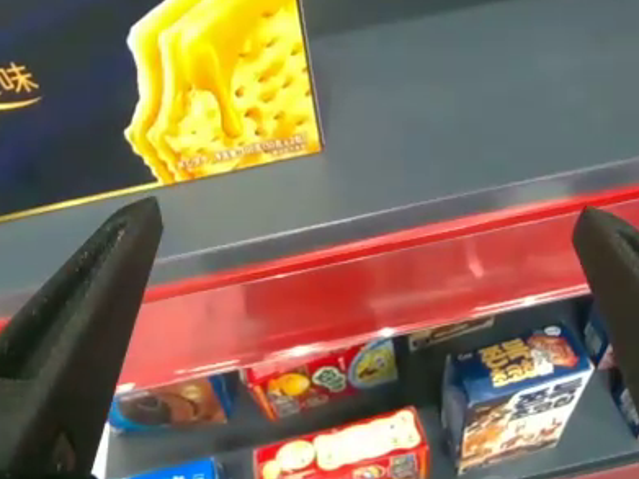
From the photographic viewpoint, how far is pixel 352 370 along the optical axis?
520 millimetres

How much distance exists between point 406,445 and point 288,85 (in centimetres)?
34.6

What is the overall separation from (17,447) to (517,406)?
412 millimetres

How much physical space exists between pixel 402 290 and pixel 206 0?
4.85 inches

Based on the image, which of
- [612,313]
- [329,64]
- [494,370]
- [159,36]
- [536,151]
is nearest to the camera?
[612,313]

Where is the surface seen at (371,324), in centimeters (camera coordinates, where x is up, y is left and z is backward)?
(-3.3, -2.1, -20.9)

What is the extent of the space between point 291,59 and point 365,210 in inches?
2.35

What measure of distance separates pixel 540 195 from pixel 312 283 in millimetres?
94

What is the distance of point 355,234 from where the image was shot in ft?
0.665

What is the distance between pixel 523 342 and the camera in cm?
42.1

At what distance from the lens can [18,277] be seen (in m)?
0.201

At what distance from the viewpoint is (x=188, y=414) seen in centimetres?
53.5

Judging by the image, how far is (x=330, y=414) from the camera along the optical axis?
53.8 centimetres

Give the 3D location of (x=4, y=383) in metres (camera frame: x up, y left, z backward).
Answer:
(-0.021, 0.045, -0.077)

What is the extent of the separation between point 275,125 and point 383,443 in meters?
0.328

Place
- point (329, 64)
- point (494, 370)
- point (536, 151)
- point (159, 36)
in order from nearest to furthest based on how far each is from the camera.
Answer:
point (159, 36) → point (536, 151) → point (329, 64) → point (494, 370)

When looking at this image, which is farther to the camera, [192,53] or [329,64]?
[329,64]

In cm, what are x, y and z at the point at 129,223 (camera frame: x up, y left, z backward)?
(0.3, 3.9, -11.1)

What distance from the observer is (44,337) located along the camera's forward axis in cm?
8.6

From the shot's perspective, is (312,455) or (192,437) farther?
(192,437)

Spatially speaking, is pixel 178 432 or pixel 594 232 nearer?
pixel 594 232

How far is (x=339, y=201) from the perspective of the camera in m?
0.205

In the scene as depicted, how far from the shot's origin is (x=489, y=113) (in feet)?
0.750
